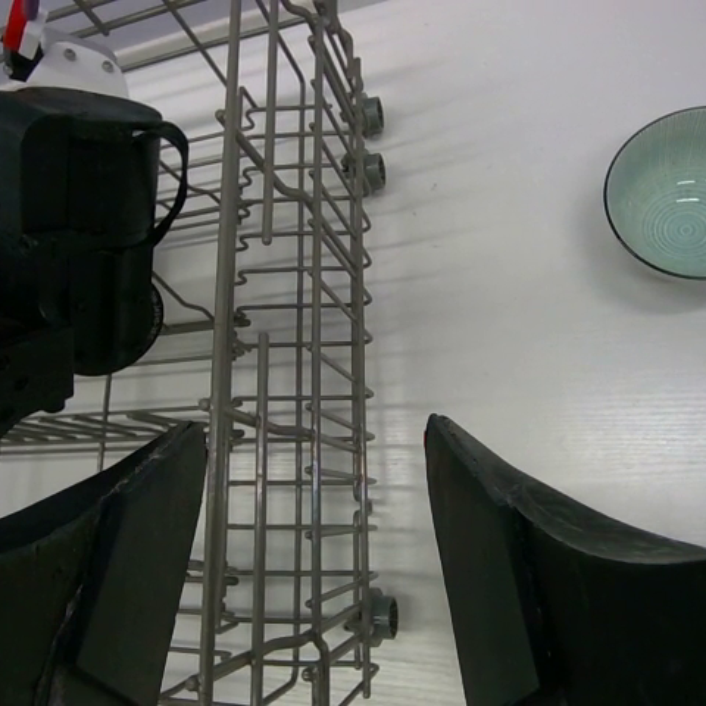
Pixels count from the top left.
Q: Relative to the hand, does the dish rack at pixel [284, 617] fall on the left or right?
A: left
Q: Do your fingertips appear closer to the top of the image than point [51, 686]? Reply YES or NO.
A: YES
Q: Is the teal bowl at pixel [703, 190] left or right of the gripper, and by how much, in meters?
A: right: 0.241 meters
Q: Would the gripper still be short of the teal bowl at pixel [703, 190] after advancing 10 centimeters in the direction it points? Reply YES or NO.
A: YES
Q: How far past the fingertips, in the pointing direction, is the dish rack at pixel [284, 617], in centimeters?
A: 3.9 centimeters
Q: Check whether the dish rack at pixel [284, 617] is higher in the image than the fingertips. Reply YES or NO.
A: NO
